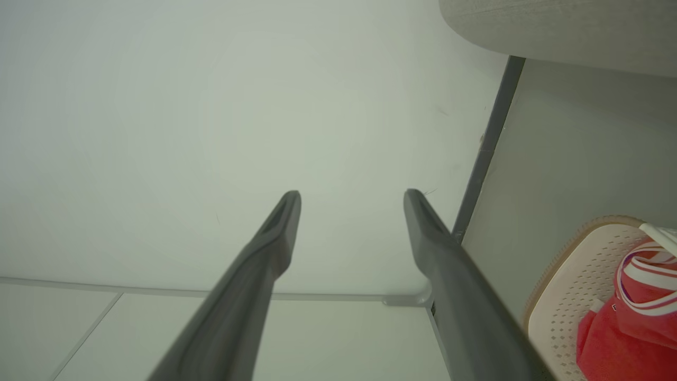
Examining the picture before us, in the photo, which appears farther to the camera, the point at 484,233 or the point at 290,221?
the point at 484,233

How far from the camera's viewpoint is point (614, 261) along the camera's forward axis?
0.367 meters

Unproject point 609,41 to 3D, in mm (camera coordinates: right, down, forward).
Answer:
(208, -114, 190)

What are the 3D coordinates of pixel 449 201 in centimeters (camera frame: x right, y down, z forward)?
(36.6, 4.0, 85.8)

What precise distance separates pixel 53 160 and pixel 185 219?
0.404m

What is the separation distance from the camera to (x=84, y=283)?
3.259ft

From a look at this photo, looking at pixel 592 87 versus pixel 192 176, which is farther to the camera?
pixel 192 176

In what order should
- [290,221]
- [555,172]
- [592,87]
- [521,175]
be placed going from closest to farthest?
1. [290,221]
2. [592,87]
3. [555,172]
4. [521,175]

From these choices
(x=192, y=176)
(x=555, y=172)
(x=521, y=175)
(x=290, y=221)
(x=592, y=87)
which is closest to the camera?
(x=290, y=221)

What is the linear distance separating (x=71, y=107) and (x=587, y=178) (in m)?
1.208

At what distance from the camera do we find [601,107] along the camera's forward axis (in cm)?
46.5

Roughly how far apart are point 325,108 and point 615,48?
22.43 inches

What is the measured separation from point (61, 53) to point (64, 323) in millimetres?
888

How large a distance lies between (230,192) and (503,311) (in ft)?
2.739

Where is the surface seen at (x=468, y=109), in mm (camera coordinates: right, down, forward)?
(358, -218, 717)

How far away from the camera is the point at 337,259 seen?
0.963m

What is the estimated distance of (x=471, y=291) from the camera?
0.068 metres

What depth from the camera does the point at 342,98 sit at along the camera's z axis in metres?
0.687

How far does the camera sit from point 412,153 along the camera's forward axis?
77.3 centimetres

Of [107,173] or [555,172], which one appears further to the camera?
[107,173]

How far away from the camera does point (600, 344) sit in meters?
0.368

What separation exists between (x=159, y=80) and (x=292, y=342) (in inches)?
34.21

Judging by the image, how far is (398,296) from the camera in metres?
1.049
